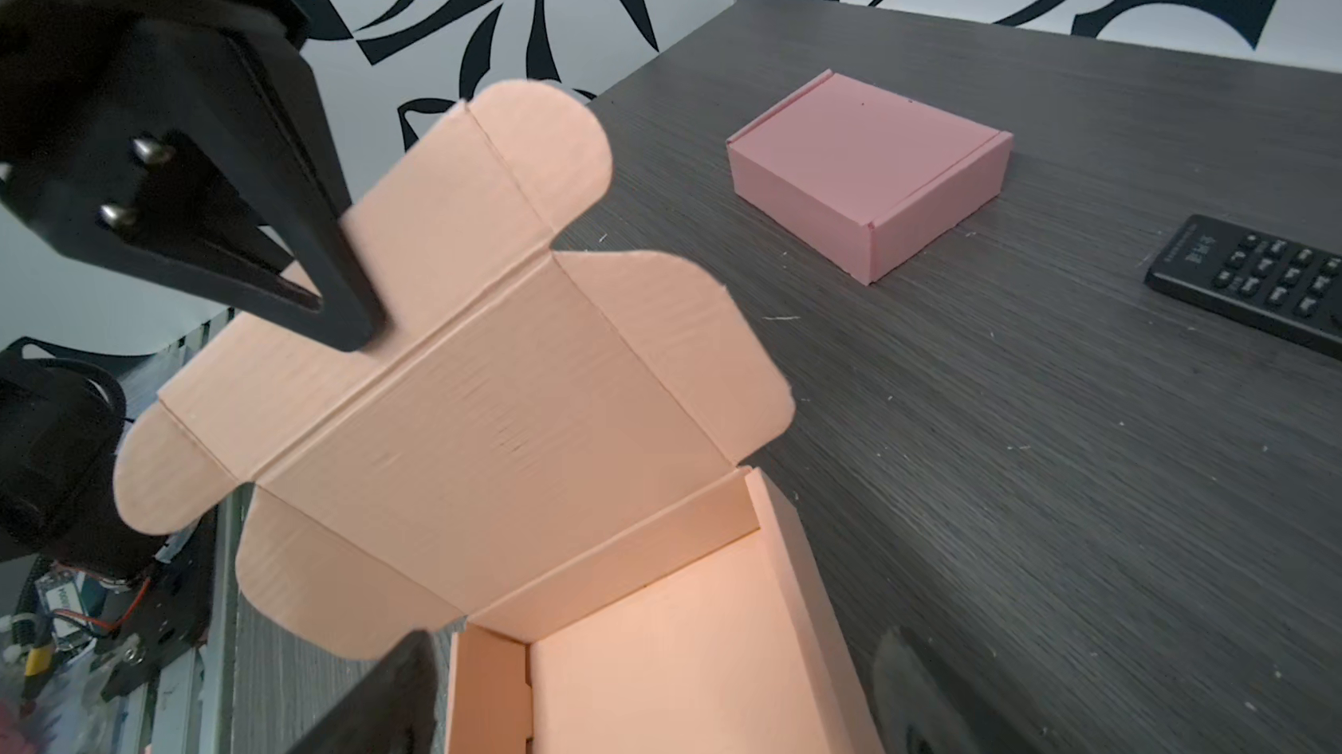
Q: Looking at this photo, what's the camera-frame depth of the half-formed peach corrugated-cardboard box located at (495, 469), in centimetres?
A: Around 18.6 cm.
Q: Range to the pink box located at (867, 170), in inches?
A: It's 13.0 in away.
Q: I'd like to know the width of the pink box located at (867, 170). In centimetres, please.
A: Probably around 16.8 cm.
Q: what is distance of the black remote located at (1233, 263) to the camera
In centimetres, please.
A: Maybe 23.7 cm.
